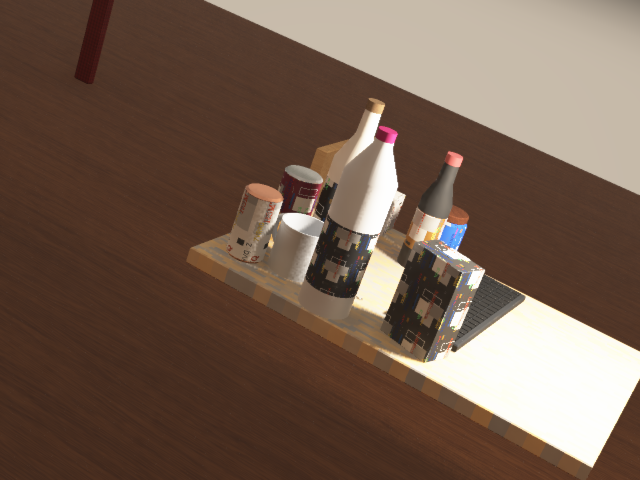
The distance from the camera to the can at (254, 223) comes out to 5.6 feet.
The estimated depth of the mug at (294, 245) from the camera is 5.6 feet.
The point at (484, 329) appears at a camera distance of 5.9 feet.
